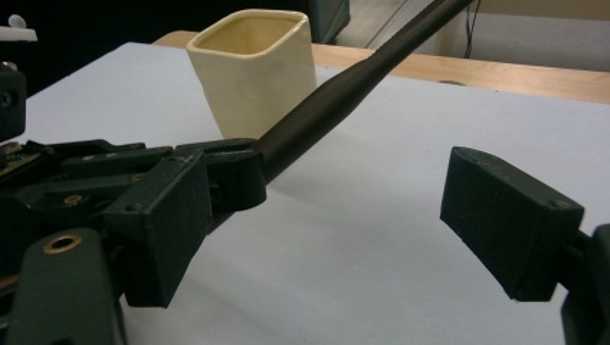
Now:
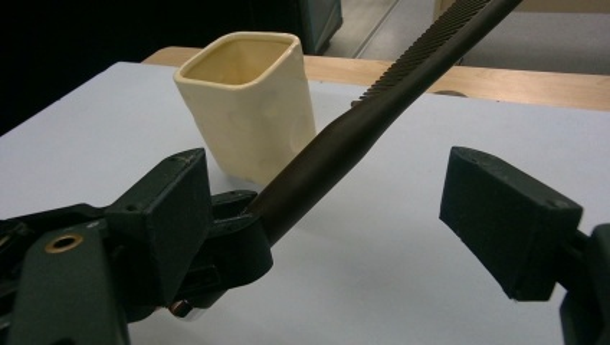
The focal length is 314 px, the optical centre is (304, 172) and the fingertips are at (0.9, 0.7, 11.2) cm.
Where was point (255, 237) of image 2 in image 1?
[254, 170]
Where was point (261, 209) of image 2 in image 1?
[260, 148]
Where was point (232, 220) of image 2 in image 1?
[236, 153]
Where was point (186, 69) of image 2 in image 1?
[198, 40]
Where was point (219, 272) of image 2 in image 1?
[221, 194]
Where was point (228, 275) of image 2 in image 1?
[229, 199]
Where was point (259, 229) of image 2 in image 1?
[258, 164]
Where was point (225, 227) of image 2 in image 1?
[229, 157]
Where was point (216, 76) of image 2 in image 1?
[226, 50]
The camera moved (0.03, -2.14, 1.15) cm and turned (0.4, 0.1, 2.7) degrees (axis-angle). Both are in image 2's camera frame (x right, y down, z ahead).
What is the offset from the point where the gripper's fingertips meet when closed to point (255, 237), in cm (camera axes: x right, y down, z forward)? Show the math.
Match in image 1: (254, 170)
Lens distortion: small
Corrected for the turn = (254, 170) rotated by (-0.4, -0.1, -2.7) degrees = (253, 175)
Parallax in y = 175 - 237 = -62 px
Pixels from centre = 175 - 172 = 3 px
Depth = (focal length * move down - pixels from centre * move ahead) / parallax = (314 * (-2.14) - 3 * 1.15) / (-62) = (-671.96 - 3.45) / (-62) = -675.41 / (-62) = 10.9 cm
Right of the camera = (x - centre x) * depth / focal length = (255 - 304) * 10.9 / 314 = -1.7 cm
Down from the camera = (y - centre y) * depth / focal length = (237 - 172) * 10.9 / 314 = 2.3 cm
From the fingertips = (right, down, depth) - fingertips = (-1.7, 2.3, 10.9) - (0.9, 0.7, 11.2) = (-2.6, 1.6, -0.3) cm
Between the fingers? maybe
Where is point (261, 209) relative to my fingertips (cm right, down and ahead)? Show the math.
Match in image 1: (260, 148)
Lens distortion: small
Corrected for the turn = (260, 148) rotated by (-0.4, -0.1, -2.7) degrees = (258, 152)
Parallax in y = 152 - 209 = -57 px
Pixels from centre = 152 - 172 = -20 px
Depth = (focal length * move down - pixels from centre * move ahead) / parallax = (314 * (-2.14) - (-20) * 1.15) / (-57) = (-671.96 - (-23)) / (-57) = -648.96 / (-57) = 11.4 cm
Right of the camera = (x - centre x) * depth / focal length = (261 - 304) * 11.4 / 314 = -1.6 cm
Down from the camera = (y - centre y) * depth / focal length = (209 - 172) * 11.4 / 314 = 1.3 cm
From the fingertips = (right, down, depth) - fingertips = (-1.6, 1.3, 11.4) - (0.9, 0.7, 11.2) = (-2.5, 0.6, 0.2) cm
Between the fingers? maybe
